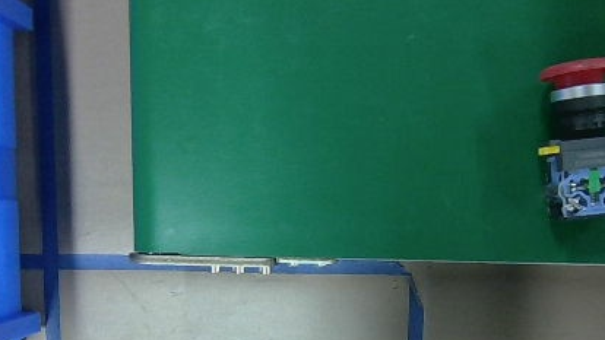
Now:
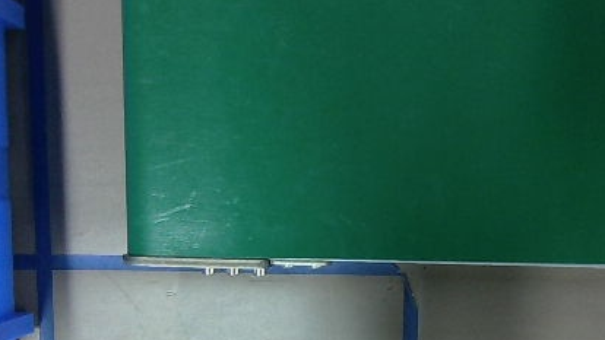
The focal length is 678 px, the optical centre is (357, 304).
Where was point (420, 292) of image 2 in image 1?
[425, 292]
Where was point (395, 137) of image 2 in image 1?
[400, 136]
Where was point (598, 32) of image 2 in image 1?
[602, 31]
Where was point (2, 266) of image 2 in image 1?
[9, 265]
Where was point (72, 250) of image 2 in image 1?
[79, 249]
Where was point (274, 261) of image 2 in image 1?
[279, 260]
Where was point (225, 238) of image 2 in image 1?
[231, 236]
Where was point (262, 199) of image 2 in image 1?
[268, 197]
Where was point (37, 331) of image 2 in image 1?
[43, 331]
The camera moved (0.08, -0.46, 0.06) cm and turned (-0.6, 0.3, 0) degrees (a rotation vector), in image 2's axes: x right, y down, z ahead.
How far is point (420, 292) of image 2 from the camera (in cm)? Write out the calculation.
In image 1: (425, 292)
Lens distortion: small
Corrected for the turn = (425, 292) rotated by (0.6, -0.3, 0) degrees = (421, 285)
Parallax in y = 285 - 292 = -7 px, too small to triangulate
Depth by eye ≈ 44.7 cm
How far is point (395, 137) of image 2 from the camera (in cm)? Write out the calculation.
In image 1: (400, 136)
Lens distortion: small
Corrected for the turn = (400, 136) rotated by (0.6, -0.3, 0) degrees = (397, 128)
Parallax in y = 128 - 137 = -9 px, too small to triangulate
Depth by eye ≈ 36.5 cm
